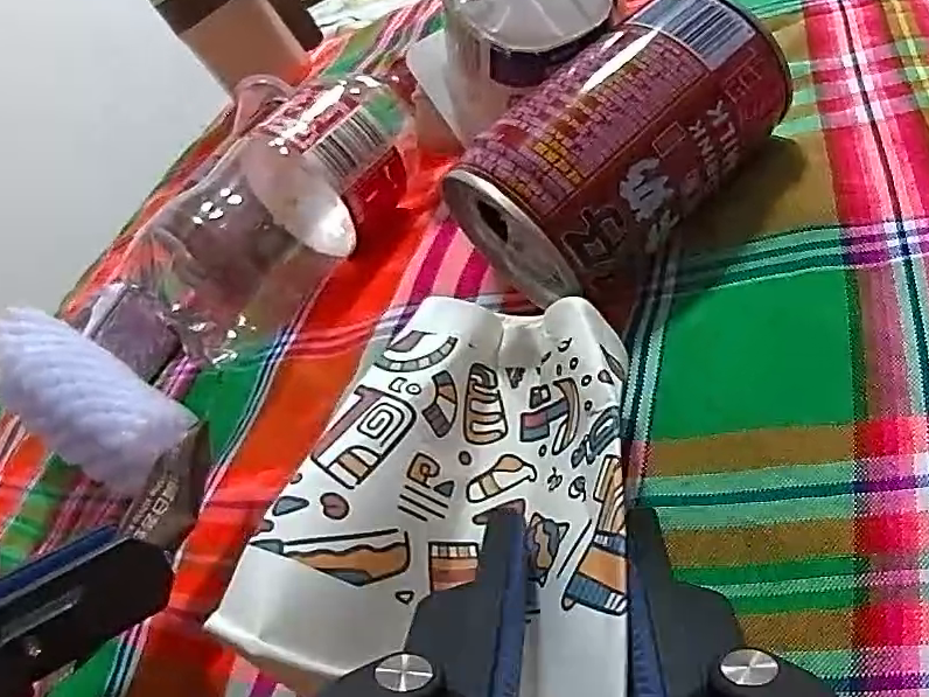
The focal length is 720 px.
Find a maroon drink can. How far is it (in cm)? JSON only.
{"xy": [574, 189], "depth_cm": 15.3}
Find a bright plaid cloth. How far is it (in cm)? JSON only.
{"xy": [924, 395], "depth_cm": 12.3}
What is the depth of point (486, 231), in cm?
17.5
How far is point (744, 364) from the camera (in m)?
0.147
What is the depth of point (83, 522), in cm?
22.5
